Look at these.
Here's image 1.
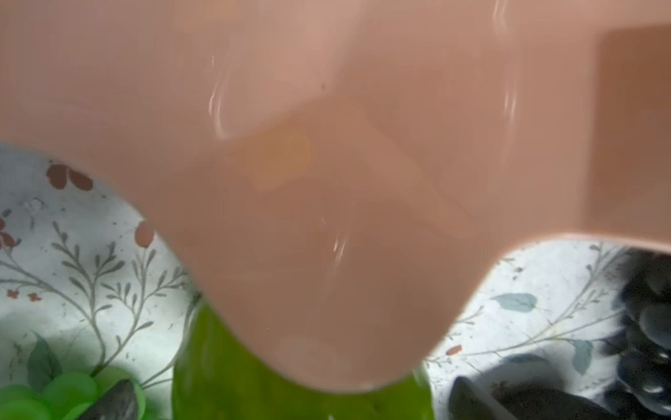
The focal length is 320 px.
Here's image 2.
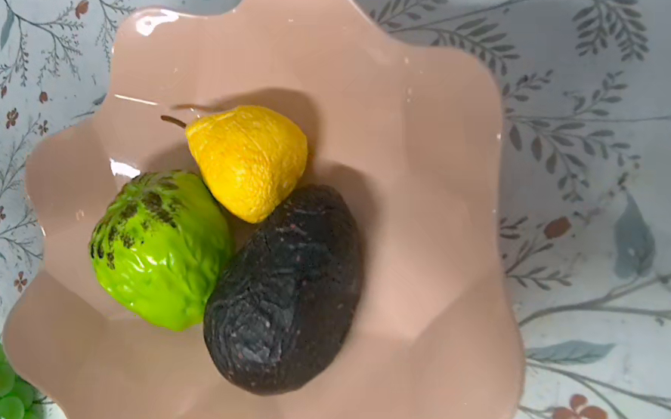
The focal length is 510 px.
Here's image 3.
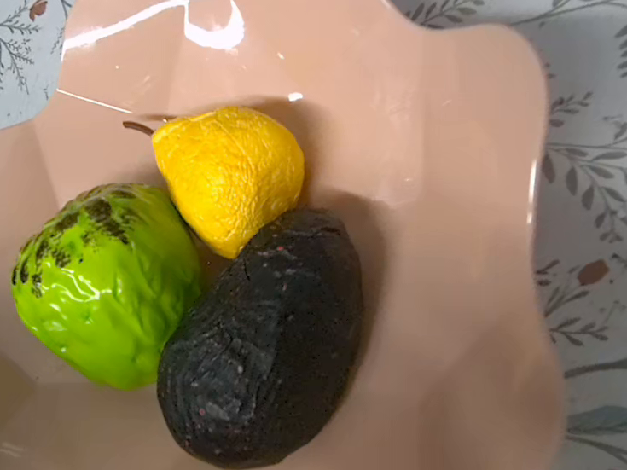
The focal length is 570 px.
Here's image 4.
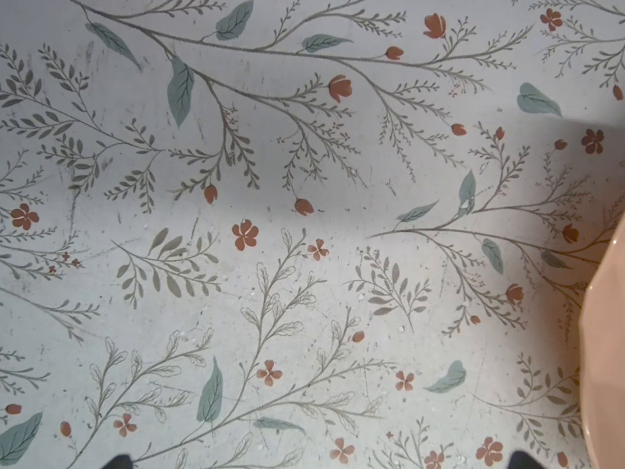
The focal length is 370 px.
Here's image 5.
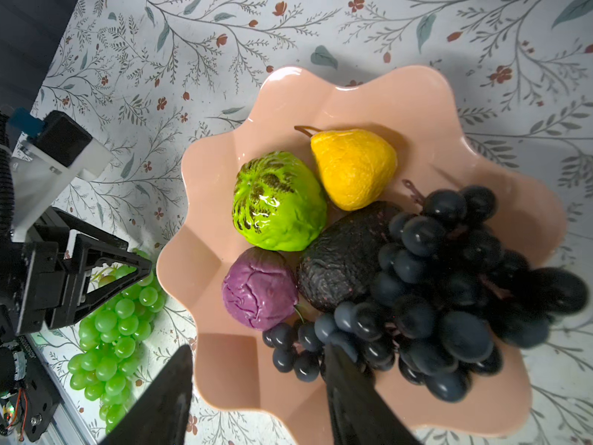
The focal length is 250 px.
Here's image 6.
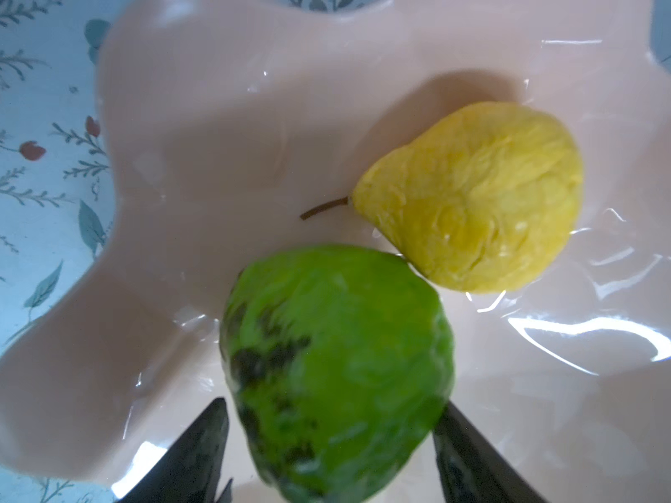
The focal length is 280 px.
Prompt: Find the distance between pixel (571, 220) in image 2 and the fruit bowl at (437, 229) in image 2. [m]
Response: roughly 0.058 m

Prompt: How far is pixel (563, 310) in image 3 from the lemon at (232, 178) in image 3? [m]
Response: roughly 0.121 m

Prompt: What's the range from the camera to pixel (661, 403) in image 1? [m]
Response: roughly 0.183 m

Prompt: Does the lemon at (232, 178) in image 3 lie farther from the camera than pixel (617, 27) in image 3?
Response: no

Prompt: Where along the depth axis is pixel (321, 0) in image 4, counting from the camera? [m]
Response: roughly 0.248 m

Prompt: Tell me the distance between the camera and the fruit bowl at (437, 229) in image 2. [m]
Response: roughly 0.219 m

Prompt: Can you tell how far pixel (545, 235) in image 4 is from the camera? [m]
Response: roughly 0.241 m

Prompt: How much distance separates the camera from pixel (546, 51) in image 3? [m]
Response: roughly 0.241 m

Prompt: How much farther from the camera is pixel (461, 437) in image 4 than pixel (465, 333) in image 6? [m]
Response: 0.082 m

